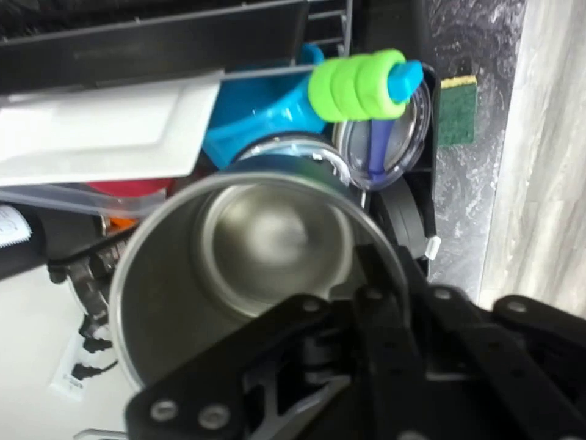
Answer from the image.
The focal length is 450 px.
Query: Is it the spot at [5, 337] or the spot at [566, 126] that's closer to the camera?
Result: the spot at [5, 337]
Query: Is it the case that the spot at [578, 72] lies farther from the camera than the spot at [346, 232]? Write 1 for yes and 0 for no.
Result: 1
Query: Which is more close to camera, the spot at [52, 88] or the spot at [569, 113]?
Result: the spot at [52, 88]
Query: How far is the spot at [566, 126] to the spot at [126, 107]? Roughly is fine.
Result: around 1.65 m
